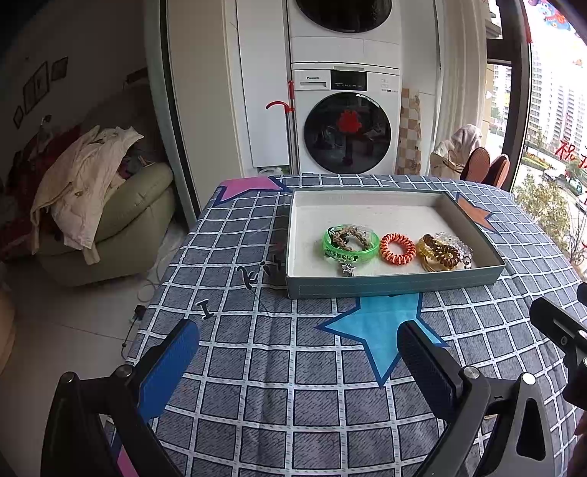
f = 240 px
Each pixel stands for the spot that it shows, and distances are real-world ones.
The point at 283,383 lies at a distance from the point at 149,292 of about 42.7 in.
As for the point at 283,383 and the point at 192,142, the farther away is the point at 192,142.
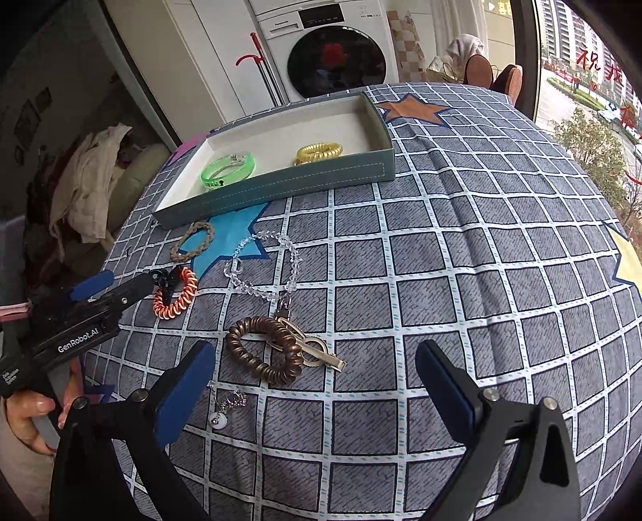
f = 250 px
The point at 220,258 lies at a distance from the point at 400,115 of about 12.3 in.
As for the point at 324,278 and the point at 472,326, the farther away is the point at 324,278.
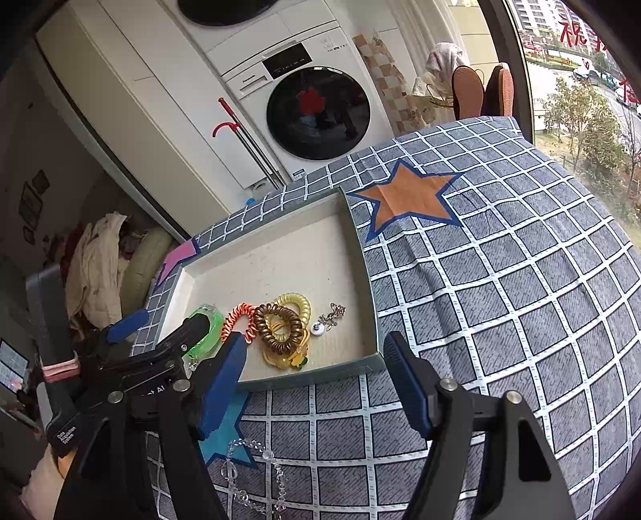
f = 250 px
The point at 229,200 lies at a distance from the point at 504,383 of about 47.5 in.
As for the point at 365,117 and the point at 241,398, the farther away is the point at 365,117.
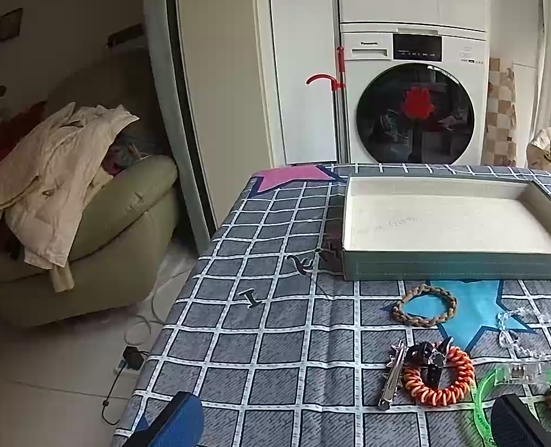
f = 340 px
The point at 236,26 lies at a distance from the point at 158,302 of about 40.2 in.
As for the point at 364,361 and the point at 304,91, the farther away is the point at 304,91.
